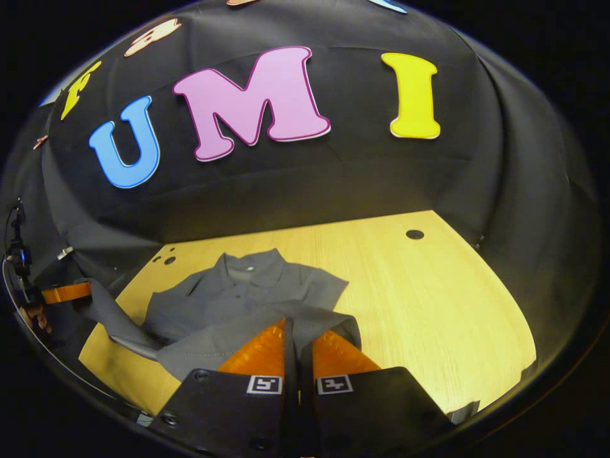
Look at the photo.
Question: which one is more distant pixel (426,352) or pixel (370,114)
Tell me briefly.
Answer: Ranking pixel (426,352) and pixel (370,114) by depth, the farther comes out as pixel (370,114).

